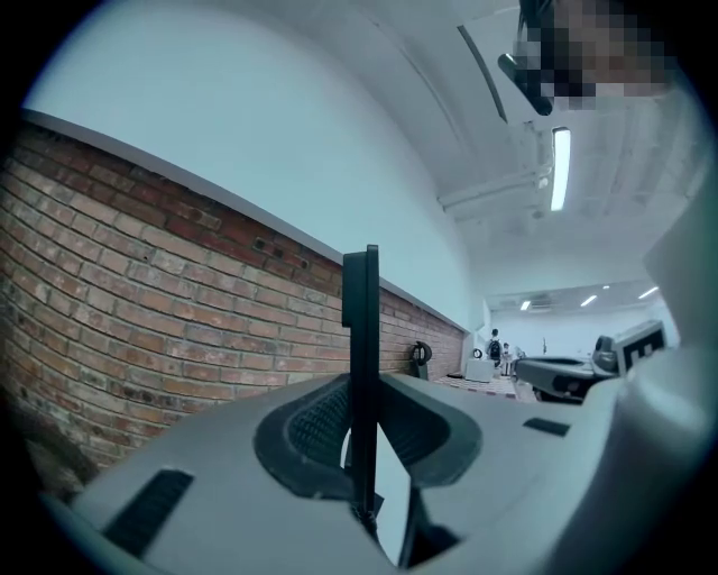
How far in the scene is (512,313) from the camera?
192.16 inches

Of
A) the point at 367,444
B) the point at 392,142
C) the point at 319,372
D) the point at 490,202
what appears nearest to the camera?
the point at 367,444

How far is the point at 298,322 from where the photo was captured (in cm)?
64.1

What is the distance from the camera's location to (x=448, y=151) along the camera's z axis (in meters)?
1.48

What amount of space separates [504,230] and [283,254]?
11.785 feet

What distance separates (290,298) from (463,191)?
6.720 ft

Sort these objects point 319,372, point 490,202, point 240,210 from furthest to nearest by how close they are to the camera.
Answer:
point 490,202, point 319,372, point 240,210

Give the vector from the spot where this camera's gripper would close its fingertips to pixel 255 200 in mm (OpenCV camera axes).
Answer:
(-326, -318, 315)

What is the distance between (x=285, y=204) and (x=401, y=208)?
828 mm

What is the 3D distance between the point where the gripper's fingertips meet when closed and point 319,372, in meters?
0.67

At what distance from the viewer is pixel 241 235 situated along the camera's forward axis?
1.663 ft

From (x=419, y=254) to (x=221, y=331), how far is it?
3.977 feet

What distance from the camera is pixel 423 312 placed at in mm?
1451

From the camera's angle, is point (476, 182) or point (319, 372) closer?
point (319, 372)

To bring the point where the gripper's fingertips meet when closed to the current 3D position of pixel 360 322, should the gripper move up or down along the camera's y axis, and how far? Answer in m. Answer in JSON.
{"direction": "up", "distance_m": 0.031}

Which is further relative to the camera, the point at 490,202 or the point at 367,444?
the point at 490,202

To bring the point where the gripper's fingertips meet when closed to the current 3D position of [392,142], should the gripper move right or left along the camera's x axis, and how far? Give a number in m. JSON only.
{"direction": "right", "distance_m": 0.258}

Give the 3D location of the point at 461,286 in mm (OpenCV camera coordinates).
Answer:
(1410, -17, 2147)

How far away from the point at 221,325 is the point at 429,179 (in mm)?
2280

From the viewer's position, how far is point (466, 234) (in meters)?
2.68

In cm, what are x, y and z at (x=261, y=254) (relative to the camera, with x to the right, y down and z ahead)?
(-36.2, -12.4, 55.9)

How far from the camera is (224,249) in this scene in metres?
0.47

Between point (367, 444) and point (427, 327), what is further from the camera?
point (427, 327)

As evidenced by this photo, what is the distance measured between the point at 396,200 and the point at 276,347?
43.06 inches

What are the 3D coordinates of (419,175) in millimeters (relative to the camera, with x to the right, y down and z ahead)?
(590, -1140, 1469)

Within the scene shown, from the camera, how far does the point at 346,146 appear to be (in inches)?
29.09

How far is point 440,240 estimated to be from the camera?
64.37 inches
